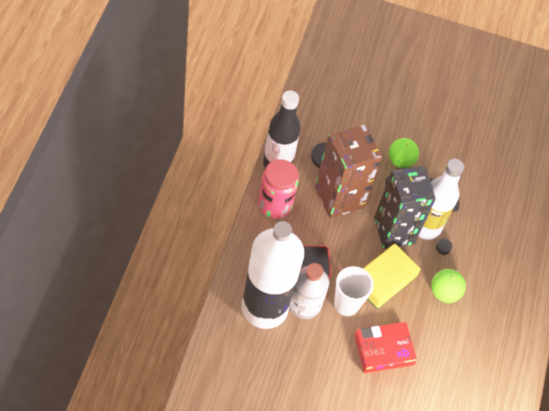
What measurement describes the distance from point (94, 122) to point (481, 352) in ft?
2.848

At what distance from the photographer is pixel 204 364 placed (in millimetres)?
1903

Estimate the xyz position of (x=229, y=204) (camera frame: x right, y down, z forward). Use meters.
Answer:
(-0.130, -0.004, 3.026)

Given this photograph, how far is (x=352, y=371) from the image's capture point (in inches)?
75.80

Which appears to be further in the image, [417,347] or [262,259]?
[417,347]

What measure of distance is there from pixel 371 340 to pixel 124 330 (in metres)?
1.053

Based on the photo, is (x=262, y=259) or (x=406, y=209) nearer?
(x=262, y=259)

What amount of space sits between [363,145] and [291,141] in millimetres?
151

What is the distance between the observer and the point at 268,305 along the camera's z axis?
73.11 inches

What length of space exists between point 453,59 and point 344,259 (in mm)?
569

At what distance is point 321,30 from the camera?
2.311 meters

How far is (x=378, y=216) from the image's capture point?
2055 mm

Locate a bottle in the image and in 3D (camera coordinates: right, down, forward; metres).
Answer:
(309, 291), at (0.062, 0.154, 1.875)

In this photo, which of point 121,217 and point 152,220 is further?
point 152,220

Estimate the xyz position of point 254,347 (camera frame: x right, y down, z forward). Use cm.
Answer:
(-3.7, 26.1, 192.9)

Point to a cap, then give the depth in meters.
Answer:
(443, 247), 2.057 meters

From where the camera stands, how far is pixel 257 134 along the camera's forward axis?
3.153 meters

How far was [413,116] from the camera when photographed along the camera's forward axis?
222.1cm

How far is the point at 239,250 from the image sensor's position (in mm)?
2024
